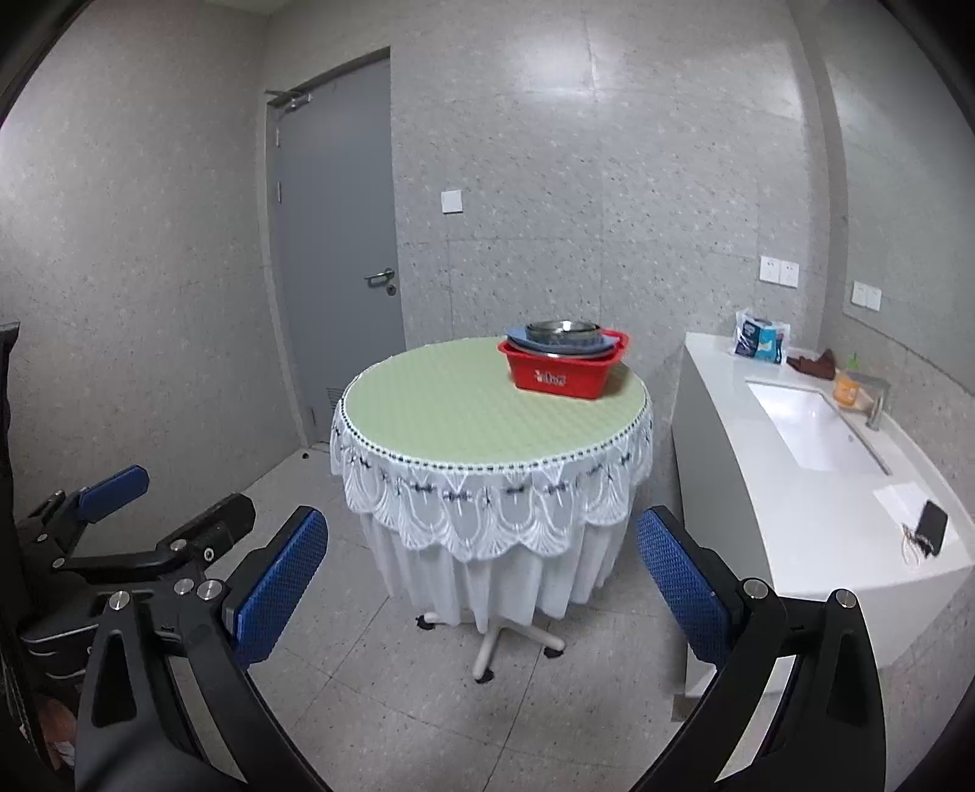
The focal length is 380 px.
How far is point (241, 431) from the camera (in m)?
1.777
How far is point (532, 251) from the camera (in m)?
1.253
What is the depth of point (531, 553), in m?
0.523
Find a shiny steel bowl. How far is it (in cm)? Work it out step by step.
Position in the image: (556, 331)
Opposite edges: (525, 330), (602, 335)
Size in pixels = √((602 − 525)² + (335 − 330)²) = 77 px
Physical size ≈ 13.2 cm
Depth = focal length × physical size / size in pixels = 380 × 13.2 / 77 = 65.1 cm
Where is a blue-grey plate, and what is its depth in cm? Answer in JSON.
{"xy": [516, 334], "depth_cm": 65.6}
